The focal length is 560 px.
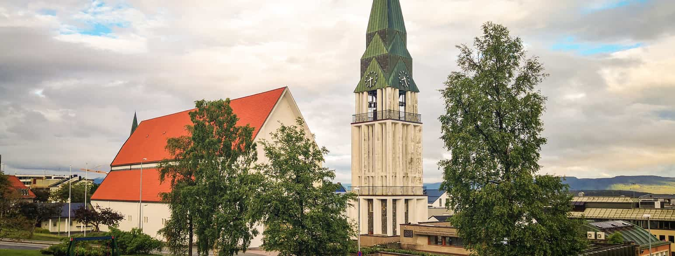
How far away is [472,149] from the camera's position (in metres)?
26.0

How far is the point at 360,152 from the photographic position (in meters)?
67.4

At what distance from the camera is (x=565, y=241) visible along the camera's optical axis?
82.9 feet

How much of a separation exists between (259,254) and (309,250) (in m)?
19.7

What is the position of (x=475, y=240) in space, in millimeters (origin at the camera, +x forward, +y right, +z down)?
(26719, 6638, 5422)

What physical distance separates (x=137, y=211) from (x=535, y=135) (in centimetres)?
4684

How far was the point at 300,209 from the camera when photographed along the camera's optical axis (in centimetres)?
2730

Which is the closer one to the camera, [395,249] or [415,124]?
[395,249]

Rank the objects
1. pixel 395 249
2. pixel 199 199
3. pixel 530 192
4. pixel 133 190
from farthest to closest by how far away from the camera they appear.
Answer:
pixel 133 190 > pixel 395 249 > pixel 199 199 > pixel 530 192

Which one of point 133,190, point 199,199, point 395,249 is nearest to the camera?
point 199,199

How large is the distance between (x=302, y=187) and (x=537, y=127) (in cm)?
1160

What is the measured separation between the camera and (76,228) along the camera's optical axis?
7175 cm

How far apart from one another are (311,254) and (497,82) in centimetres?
1242

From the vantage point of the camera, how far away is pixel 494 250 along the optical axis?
84.4ft

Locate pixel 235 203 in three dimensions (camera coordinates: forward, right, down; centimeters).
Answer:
(3122, -570, 423)

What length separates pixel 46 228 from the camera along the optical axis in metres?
69.4

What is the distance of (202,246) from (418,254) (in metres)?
15.8

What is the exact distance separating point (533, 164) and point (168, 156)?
4307cm

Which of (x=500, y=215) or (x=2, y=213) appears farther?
(x=2, y=213)

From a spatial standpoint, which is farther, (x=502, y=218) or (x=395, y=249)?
(x=395, y=249)

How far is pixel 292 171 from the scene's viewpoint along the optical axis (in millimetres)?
28141

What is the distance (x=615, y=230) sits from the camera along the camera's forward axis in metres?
51.1

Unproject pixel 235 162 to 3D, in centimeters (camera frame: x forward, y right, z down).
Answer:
(3362, -616, 210)
